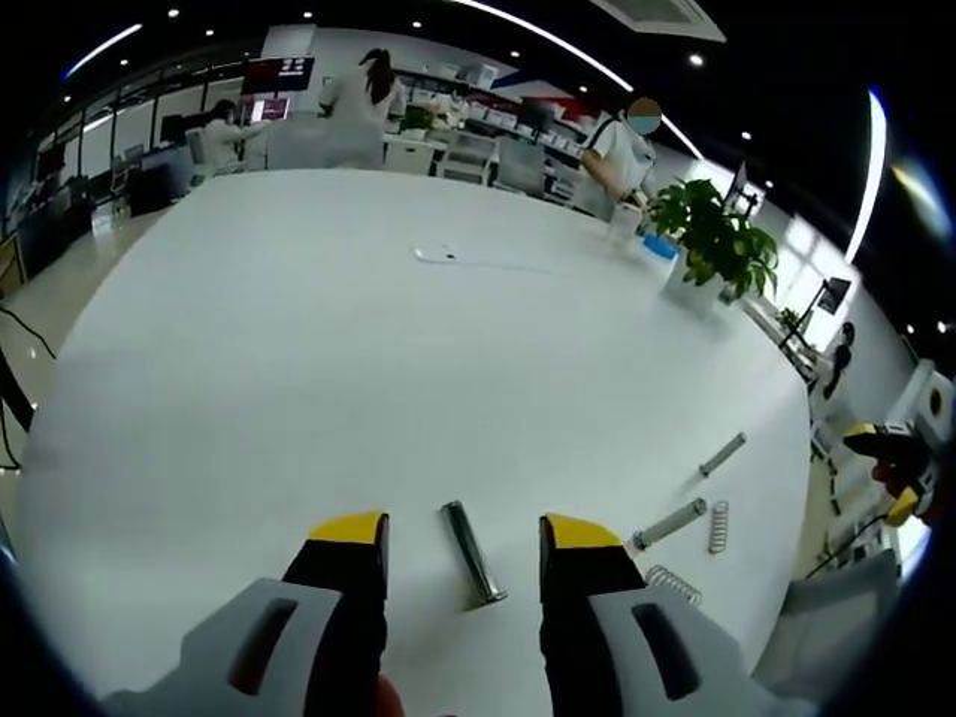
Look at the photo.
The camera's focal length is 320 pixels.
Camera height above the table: 16.6 cm
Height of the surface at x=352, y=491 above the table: 0.0 cm
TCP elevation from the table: 5.0 cm
